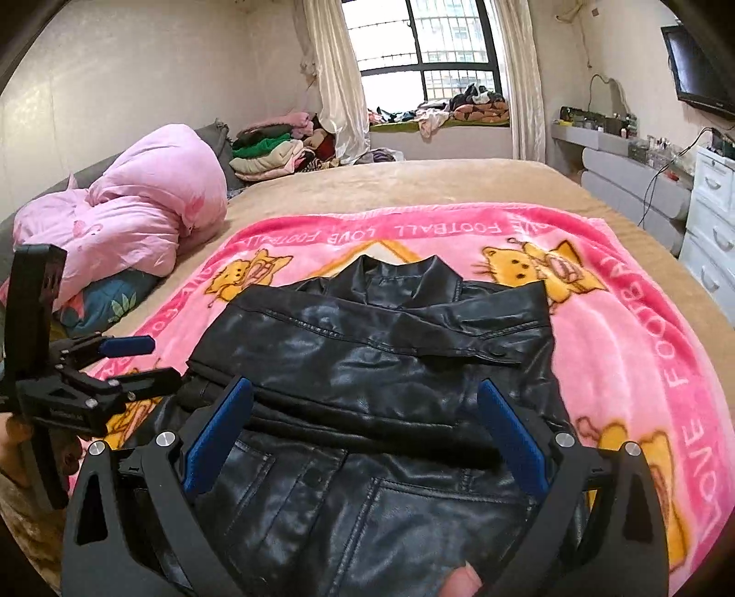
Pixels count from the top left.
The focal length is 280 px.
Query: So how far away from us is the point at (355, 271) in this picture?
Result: approx. 433 millimetres
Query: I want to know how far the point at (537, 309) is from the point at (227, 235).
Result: approx. 990 millimetres
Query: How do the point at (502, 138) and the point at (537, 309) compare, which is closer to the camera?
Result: the point at (537, 309)
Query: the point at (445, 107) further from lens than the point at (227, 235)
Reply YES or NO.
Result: YES
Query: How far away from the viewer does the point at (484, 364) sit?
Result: approx. 225 millimetres
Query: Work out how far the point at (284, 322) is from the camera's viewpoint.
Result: approx. 345 millimetres
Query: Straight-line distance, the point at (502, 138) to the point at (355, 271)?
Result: approx. 2659 millimetres
